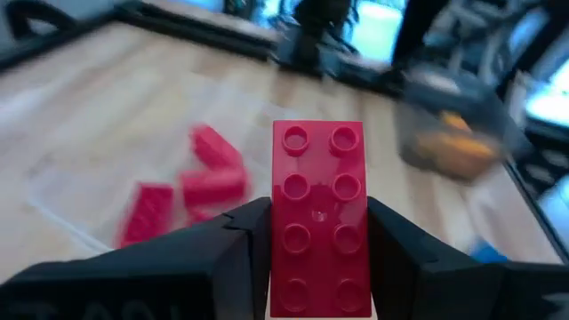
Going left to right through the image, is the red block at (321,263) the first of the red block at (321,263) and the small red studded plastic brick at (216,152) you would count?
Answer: no
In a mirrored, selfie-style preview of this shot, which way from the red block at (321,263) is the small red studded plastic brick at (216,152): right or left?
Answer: right
